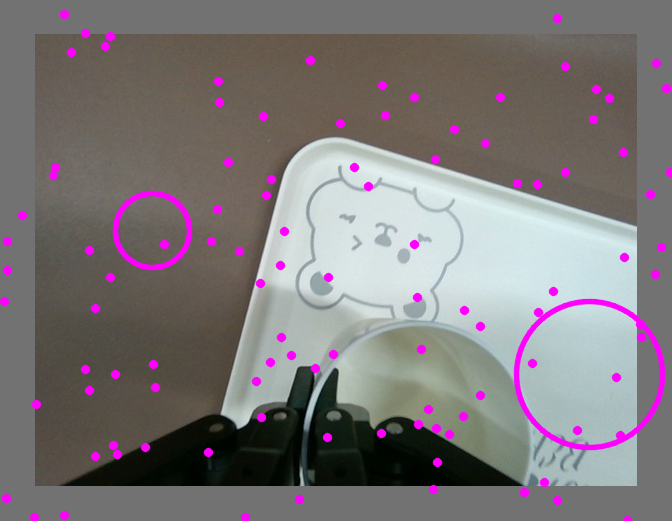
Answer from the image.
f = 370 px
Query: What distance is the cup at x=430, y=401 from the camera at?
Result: It's roughly 183 millimetres from the lens.
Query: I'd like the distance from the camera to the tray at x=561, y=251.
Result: Estimated at 242 millimetres.
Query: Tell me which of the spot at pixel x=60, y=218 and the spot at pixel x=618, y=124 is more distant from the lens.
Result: The farther one is the spot at pixel x=618, y=124.
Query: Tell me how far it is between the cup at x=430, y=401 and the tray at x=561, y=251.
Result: Somewhere around 142 millimetres.
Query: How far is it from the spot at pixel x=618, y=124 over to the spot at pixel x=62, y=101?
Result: It's about 358 millimetres.
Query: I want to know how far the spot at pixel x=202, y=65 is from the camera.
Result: Somewhere near 222 millimetres.
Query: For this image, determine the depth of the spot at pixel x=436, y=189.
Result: Its depth is about 232 millimetres.
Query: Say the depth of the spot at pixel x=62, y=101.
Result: Approximately 214 millimetres.
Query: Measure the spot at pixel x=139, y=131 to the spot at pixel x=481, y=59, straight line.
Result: It comes to 222 millimetres.
